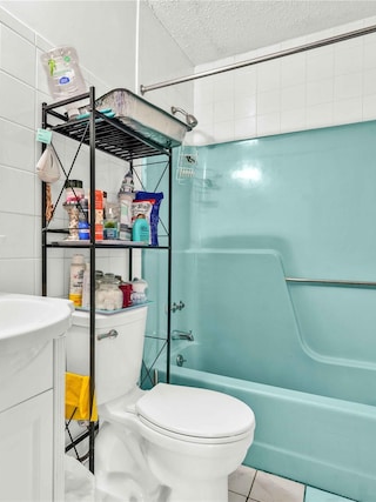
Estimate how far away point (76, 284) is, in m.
1.193
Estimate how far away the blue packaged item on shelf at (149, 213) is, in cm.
147.8
